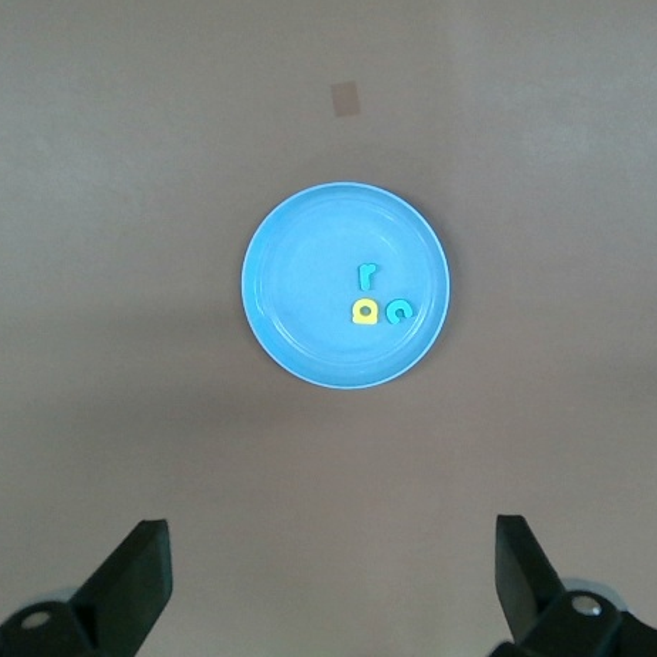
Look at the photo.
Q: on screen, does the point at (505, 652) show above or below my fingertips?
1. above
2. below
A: 2
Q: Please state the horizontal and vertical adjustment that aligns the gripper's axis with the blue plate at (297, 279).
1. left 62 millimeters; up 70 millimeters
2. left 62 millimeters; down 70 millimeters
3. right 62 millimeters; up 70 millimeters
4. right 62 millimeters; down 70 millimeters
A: 1
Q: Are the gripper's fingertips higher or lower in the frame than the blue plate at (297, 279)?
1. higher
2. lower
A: 2
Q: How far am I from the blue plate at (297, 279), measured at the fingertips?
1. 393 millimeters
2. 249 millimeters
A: 1
